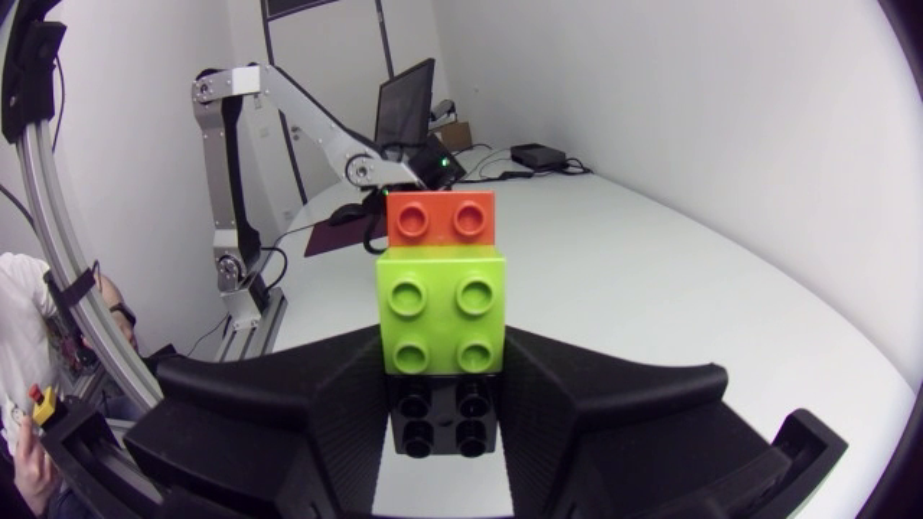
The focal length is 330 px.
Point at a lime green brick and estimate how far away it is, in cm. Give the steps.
Pixel: (440, 281)
Edge pixels: (380, 309), (504, 309)
Span in the image = 504 - 380 = 124 px
Real span: about 3.2 cm
Distance = focal length * real span / span in the image = 330 * 3.2 / 124 = 8.5 cm
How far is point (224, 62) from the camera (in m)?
1.840
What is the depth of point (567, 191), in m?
0.876
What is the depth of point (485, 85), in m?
1.712
